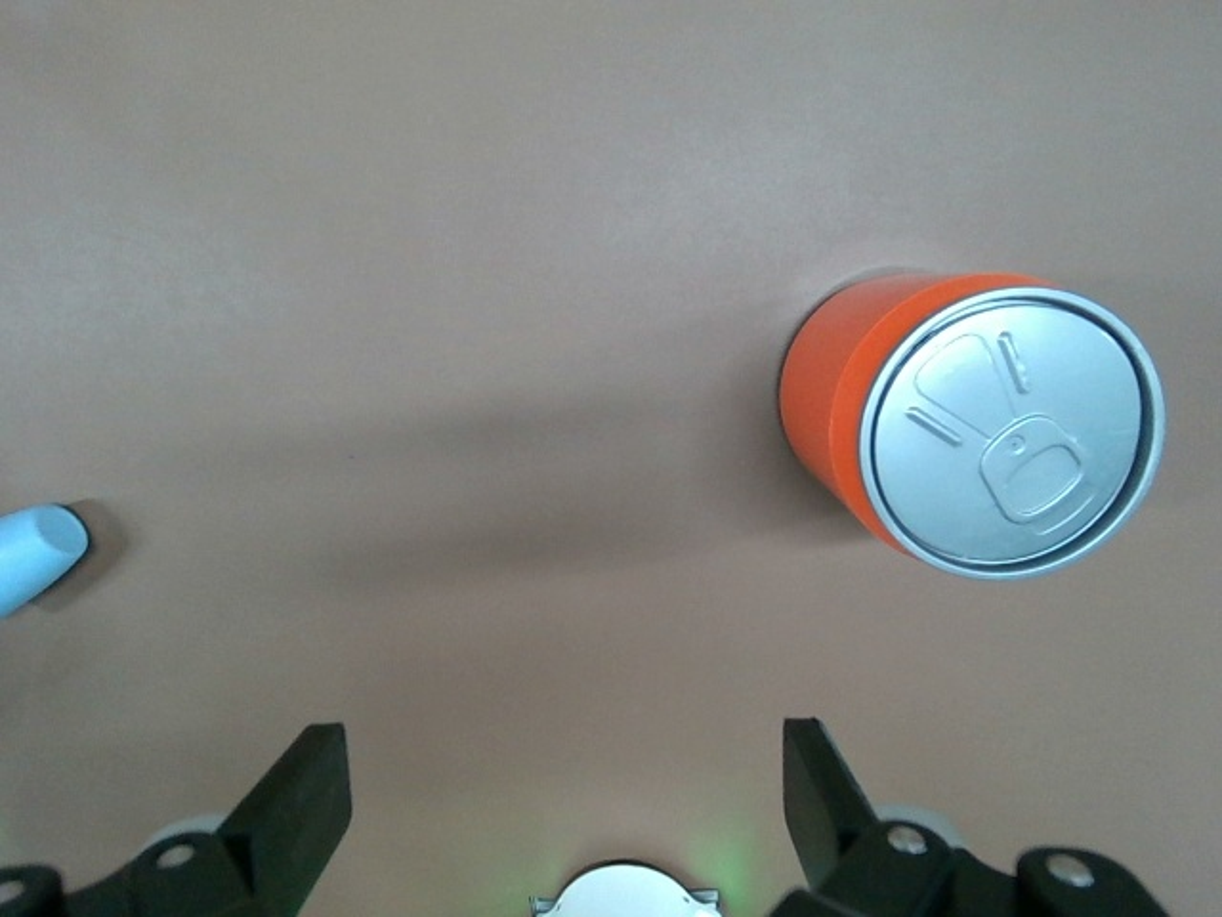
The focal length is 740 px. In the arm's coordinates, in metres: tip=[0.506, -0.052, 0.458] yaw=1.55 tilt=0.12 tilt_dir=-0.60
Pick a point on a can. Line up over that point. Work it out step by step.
Can: pixel (978, 411)
Going straight down, the gripper lands at: (634, 411)
Error right in the picture: about 0.194 m
Error up in the picture: about 0.031 m
Picture right, in the arm's axes = (cos(yaw), sin(yaw)) = (cos(1.55), sin(1.55)) = (0.021, 1.000)
Picture up, in the arm's axes = (-sin(yaw), cos(yaw)) = (-1.000, 0.021)
Move = error right * picture right + error up * picture up = 0.194 * (0.021, 1.000) + 0.031 * (-1.000, 0.021) = (-0.027, 0.195) m
Target = tip + move = (0.506, -0.052) + (-0.027, 0.195) = (0.479, 0.143) m
Length of the move = sqrt((-0.027)^2 + 0.195^2) = 0.197 m
Lined up before moving (within 0.02 m)? 0.197 >= 0.02, so no
